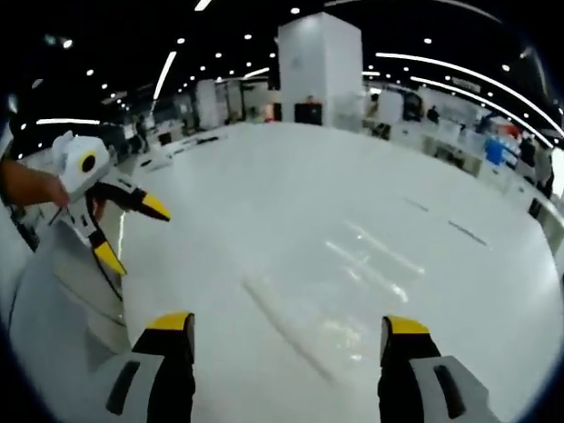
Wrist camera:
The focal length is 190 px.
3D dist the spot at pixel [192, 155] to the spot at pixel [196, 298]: 75.2 cm
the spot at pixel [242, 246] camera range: 29.3 cm
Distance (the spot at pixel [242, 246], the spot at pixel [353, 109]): 285.2 cm
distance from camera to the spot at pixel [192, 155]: 79.4 cm
